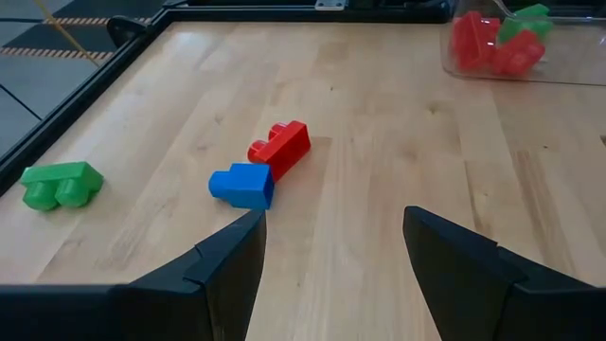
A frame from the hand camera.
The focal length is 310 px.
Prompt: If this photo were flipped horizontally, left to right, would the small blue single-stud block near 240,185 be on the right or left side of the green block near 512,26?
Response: right

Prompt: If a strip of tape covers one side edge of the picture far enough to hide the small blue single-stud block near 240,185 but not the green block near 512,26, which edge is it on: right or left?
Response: left

